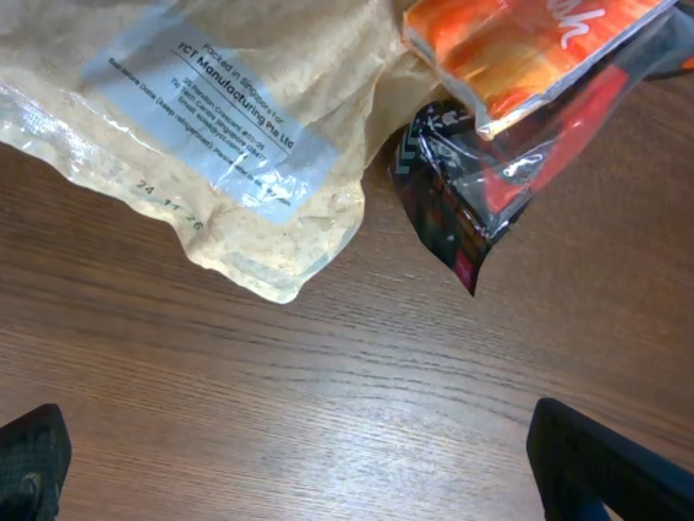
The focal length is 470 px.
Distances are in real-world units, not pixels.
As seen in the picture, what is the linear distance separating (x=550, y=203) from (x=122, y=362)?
0.659 ft

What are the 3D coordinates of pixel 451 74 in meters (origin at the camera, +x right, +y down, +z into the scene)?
(0.032, -0.058, 0.150)

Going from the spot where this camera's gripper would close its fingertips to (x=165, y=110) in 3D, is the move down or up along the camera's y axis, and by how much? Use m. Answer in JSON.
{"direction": "up", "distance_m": 0.077}

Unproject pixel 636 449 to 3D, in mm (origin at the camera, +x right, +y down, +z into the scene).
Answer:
(44, 29, 75)

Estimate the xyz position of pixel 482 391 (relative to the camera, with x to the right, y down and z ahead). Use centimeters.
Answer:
(6.8, 6.7, 24.6)

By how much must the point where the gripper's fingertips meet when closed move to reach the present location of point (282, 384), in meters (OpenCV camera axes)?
(-0.020, 0.023, 0.120)

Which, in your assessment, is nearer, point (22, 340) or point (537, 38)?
point (537, 38)

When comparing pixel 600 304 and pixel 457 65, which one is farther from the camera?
pixel 600 304

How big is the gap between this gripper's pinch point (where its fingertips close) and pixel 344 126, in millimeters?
99

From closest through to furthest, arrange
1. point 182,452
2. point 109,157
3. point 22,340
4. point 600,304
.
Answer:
point 109,157
point 22,340
point 182,452
point 600,304

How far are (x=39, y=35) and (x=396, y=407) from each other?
0.208m

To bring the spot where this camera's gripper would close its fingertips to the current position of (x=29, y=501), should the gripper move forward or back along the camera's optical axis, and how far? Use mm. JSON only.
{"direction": "back", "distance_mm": 17}

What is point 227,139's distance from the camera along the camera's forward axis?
0.136 m

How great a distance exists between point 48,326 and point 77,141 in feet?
0.281

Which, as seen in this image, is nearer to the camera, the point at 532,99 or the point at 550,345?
the point at 532,99

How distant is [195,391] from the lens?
0.204m

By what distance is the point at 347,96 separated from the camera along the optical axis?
0.154 metres

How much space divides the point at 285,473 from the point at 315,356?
67mm

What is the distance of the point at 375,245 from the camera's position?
20.4 centimetres

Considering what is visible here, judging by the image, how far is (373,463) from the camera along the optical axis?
0.802 feet

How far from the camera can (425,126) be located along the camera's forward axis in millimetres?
169

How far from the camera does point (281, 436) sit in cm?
22.4

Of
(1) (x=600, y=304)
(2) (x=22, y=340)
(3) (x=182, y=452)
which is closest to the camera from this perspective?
(2) (x=22, y=340)

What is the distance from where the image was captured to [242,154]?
13.9cm

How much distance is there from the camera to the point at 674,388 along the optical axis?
28.2 cm

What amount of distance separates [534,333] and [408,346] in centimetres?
6.6
